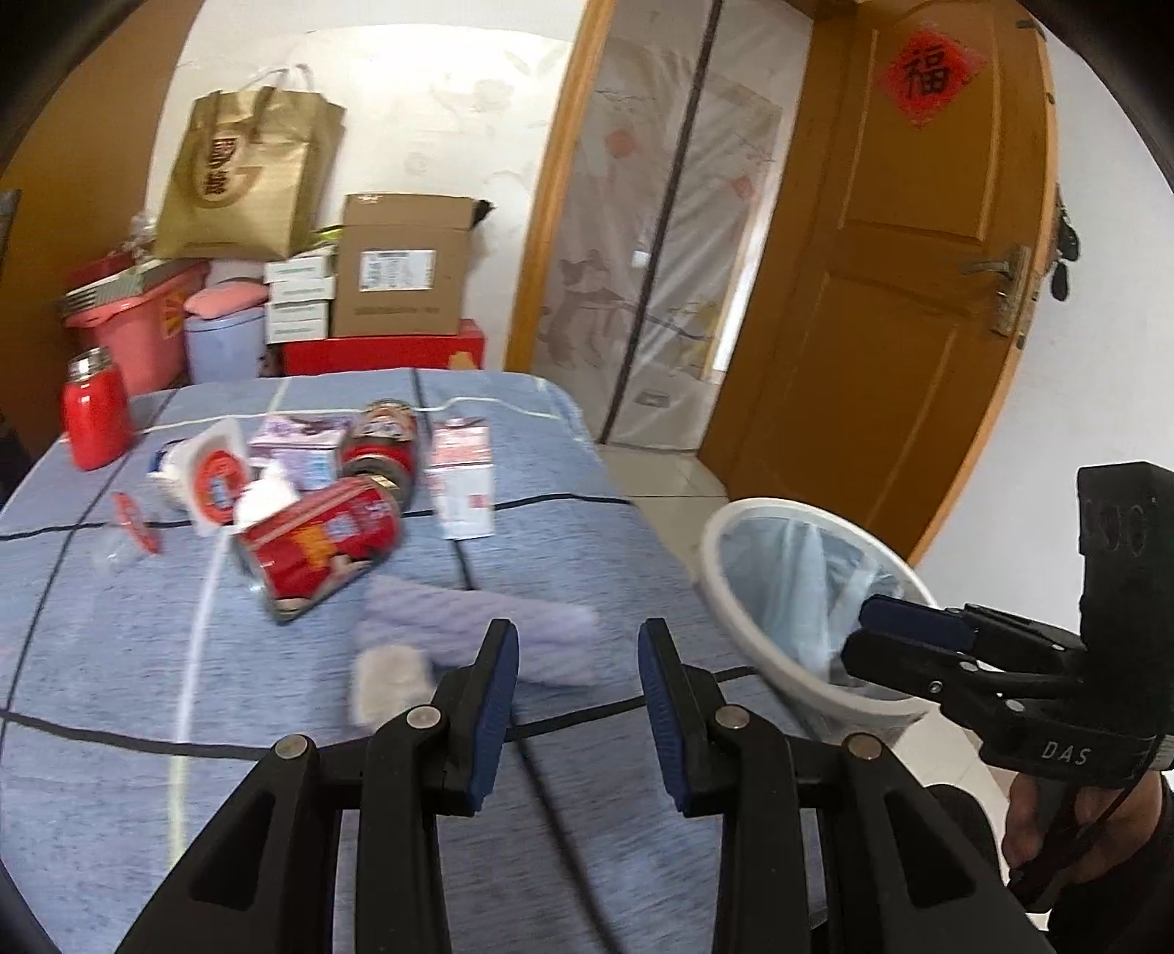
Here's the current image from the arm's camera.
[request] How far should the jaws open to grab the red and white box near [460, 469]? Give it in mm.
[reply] Something like 37 mm.
